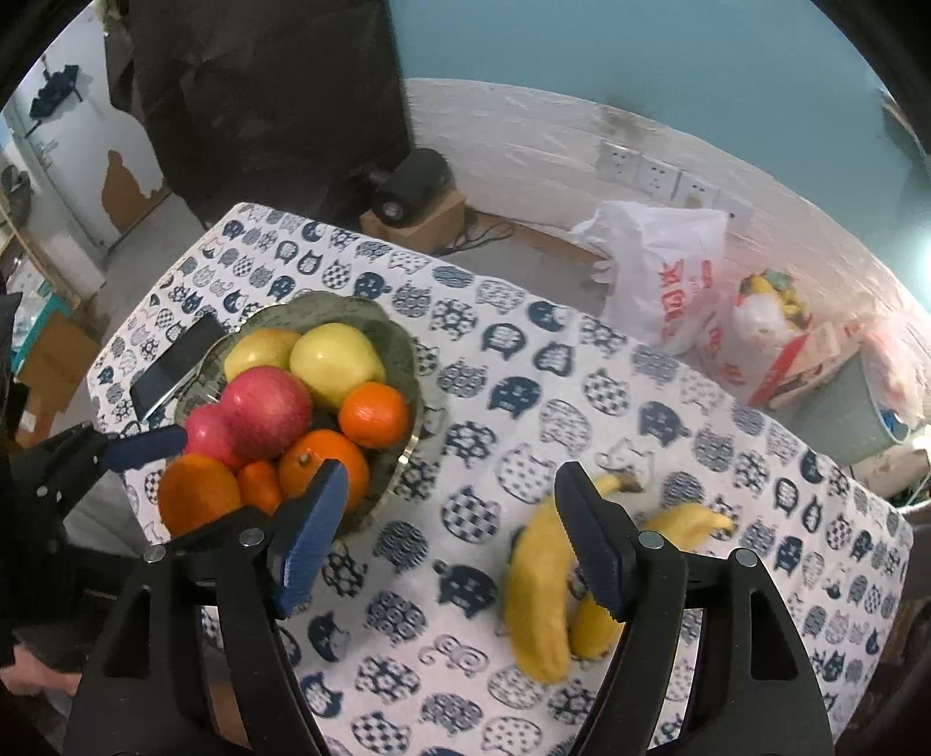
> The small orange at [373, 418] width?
4.6cm
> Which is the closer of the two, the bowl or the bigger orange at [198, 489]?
the bigger orange
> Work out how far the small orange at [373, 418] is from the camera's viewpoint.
22.9cm
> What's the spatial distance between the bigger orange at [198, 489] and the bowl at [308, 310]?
18.8cm
